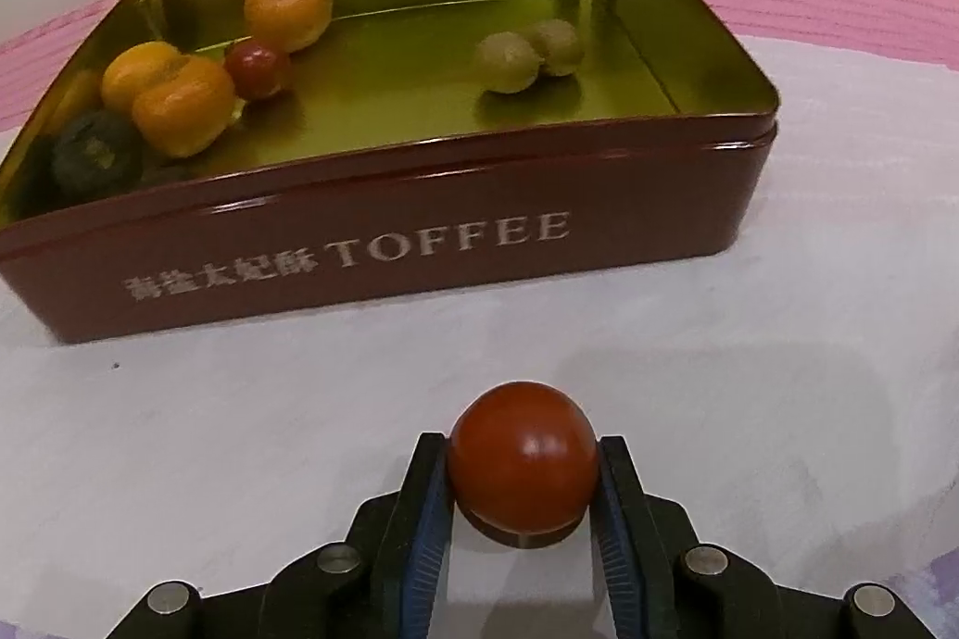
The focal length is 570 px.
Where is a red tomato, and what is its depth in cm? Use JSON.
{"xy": [523, 451], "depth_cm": 10.3}
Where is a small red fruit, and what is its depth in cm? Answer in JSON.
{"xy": [256, 67], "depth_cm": 19.4}
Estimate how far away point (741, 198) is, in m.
0.15
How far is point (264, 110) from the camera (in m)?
0.21
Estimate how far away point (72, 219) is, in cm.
10.8
